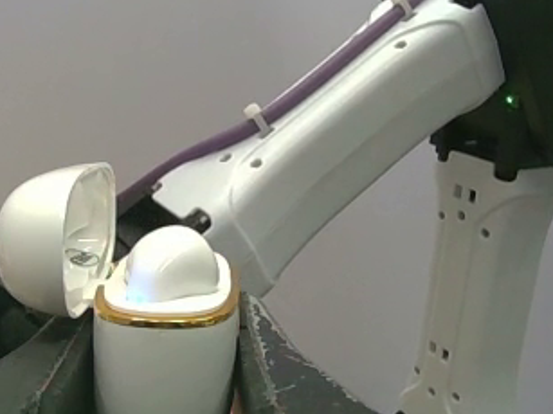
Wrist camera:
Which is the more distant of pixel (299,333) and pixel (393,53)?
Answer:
pixel (299,333)
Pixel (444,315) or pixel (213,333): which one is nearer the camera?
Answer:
pixel (213,333)
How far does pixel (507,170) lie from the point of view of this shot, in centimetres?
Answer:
38.9
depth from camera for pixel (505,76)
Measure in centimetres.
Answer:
36.3
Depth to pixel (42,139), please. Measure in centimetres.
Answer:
86.9
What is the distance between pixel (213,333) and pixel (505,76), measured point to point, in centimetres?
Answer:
29.9
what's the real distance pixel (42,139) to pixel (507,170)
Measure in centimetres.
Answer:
64.2
